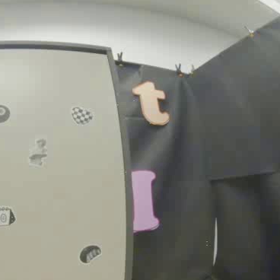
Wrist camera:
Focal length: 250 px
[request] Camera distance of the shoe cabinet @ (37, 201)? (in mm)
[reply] ~398 mm
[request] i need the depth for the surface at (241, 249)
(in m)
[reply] ~0.951 m
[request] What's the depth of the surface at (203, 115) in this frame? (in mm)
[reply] ~1287 mm
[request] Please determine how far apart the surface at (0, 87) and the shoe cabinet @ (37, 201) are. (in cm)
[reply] ~27.6 cm
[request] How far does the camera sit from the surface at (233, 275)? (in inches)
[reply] ~36.9 in
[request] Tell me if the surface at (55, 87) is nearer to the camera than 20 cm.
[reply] No
